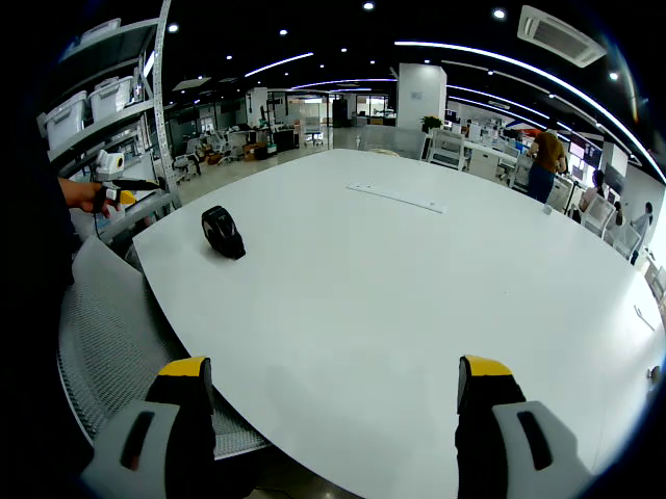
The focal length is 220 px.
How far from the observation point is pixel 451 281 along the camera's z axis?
0.325 metres

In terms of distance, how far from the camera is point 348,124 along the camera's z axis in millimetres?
5388

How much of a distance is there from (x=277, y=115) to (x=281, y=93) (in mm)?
894

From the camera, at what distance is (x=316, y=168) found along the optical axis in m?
0.828

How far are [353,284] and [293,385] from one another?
0.171m

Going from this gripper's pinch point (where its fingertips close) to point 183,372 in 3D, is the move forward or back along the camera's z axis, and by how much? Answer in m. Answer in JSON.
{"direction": "back", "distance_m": 0.044}

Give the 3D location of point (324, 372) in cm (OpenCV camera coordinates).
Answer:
(-1.3, 12.6, 21.8)

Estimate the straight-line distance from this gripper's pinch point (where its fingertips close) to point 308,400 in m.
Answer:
0.113

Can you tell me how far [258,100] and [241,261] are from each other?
641.4cm

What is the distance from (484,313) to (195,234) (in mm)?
611

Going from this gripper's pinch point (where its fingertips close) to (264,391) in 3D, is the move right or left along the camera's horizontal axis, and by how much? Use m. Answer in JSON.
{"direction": "left", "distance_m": 0.080}

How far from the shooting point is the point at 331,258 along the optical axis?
37.6 cm

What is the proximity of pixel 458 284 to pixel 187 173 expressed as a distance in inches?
200.74

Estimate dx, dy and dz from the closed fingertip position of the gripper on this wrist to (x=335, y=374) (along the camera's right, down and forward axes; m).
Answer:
(-0.004, 0.066, 0.090)

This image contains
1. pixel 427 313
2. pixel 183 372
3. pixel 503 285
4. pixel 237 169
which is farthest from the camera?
pixel 237 169

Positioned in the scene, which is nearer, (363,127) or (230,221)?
(230,221)

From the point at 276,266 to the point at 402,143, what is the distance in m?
1.163

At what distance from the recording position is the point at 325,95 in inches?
201.52

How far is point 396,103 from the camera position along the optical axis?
175.11 inches

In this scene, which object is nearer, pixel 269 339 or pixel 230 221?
pixel 269 339

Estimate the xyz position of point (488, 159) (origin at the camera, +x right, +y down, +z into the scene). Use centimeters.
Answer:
(200.9, -129.5, 217.4)

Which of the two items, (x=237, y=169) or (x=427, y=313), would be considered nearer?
(x=427, y=313)

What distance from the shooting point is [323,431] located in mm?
164

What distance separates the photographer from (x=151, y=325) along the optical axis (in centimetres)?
24.9

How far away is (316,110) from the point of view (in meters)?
5.081

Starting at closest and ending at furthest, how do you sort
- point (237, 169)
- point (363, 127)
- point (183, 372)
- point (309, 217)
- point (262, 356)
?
point (183, 372), point (262, 356), point (309, 217), point (363, 127), point (237, 169)

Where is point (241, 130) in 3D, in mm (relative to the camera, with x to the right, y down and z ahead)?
(-2235, -3038, 4272)
